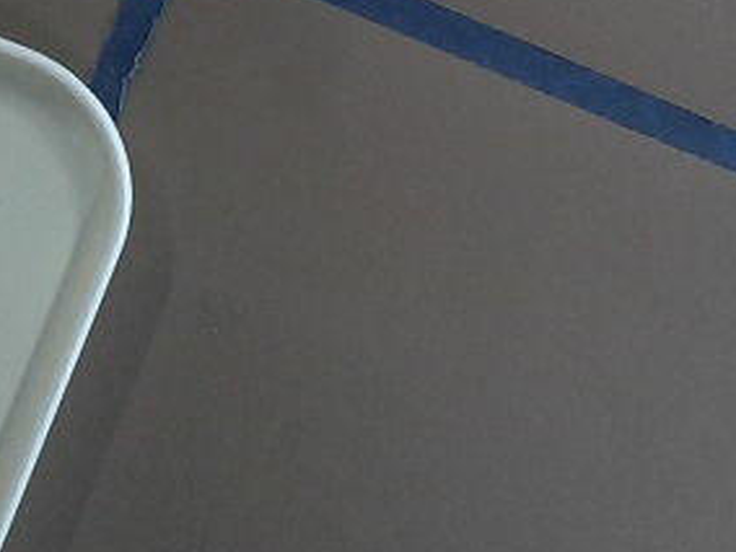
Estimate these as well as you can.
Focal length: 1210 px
**distance from camera to the spot at pixel [185, 327]? No need to be exact.**
289 mm

**For this image, determine the depth of the spot at pixel [288, 405]. No need to be exact.**
294 mm

**Where along the depth axis is the spot at pixel [358, 475], counting from the camera? No need to be exact.**
298 mm

**Could you work out the distance between the spot at pixel [185, 327] and the spot at pixel [695, 276]? No need to be exact.**
126 mm

**From this vantage point, how far off is the spot at pixel [11, 68]? No need to be exact.**
270 mm

